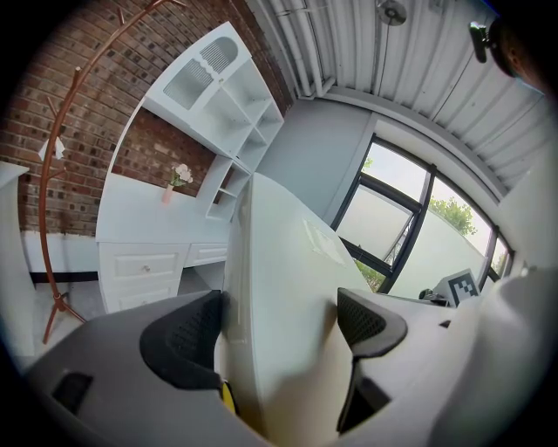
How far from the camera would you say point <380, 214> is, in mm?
1413
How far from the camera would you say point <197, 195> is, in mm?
1023
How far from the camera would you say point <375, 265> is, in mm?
1251
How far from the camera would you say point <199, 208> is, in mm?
993
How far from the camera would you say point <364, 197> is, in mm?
1466
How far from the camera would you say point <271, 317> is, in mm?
74
